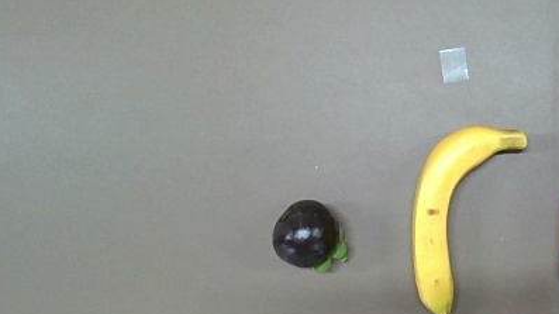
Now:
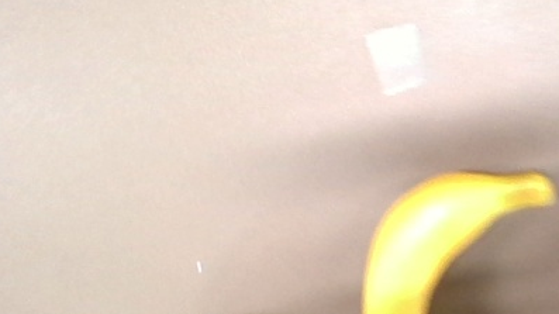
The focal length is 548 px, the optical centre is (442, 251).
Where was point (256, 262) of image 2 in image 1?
[352, 169]
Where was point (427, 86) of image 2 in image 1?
[467, 81]
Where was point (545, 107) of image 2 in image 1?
[528, 101]
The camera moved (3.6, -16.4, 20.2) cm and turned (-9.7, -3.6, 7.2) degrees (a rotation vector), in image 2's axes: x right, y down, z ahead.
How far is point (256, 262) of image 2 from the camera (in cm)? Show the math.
In image 1: (352, 169)
Lens distortion: small
Without the rotation = (352, 169) rotated by (9.7, 3.6, -7.2) degrees = (368, 83)
Shift in y = 83 - 262 = -179 px
Pixels from centre = 83 - 251 = -168 px
Depth = (focal length * move down - pixels from centre * move ahead) / shift = (548 * (-16.4) - (-168) * 20.2) / (-179) = (-8987.2 - (-3393.6)) / (-179) = -5593.6 / (-179) = 31.2 cm
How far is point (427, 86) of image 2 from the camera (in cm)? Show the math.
In image 1: (467, 81)
Lens distortion: small
Without the rotation = (467, 81) rotated by (9.7, 3.6, -7.2) degrees = (475, -32)
Shift in y = -32 - 86 = -118 px
Pixels from centre = -32 - 251 = -283 px
Depth = (focal length * move down - pixels from centre * move ahead) / shift = (548 * (-16.4) - (-283) * 20.2) / (-118) = (-8987.2 - (-5716.6)) / (-118) = -3270.6 / (-118) = 27.7 cm
